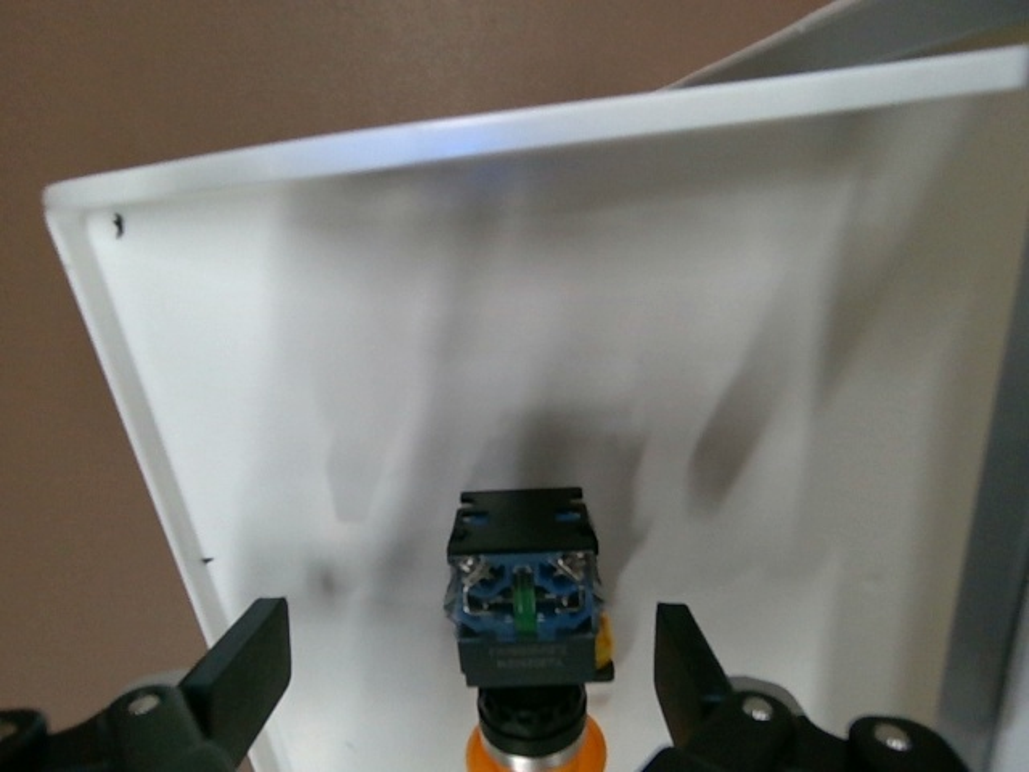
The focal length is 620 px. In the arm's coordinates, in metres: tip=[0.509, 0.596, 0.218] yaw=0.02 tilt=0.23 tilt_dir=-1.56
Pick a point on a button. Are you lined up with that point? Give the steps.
Button: pixel (528, 636)
Spot straight below the gripper: (477, 615)
Gap right in the picture ≈ 0.013 m
Gap up in the picture ≈ 0.009 m (as if seen from straight overhead; perspective puts the point's pixel below the landing spot)
Picture right, in the arm's axes = (cos(yaw), sin(yaw)) = (cos(0.02), sin(0.02)) = (1.000, 0.020)
Picture up, in the arm's axes = (-sin(yaw), cos(yaw)) = (-0.020, 1.000)
Move = gap right × picture right + gap up × picture up = 0.013 × (1.000, 0.020) + 0.009 × (-0.020, 1.000) = (0.013, 0.009) m
New position = tip + move = (0.509, 0.596) + (0.013, 0.009) = (0.522, 0.605) m
Length of the move = √(0.013² + 0.009²) = 0.016 m
Lined up (within 0.02 m)? 0.016 < 0.02, so yes
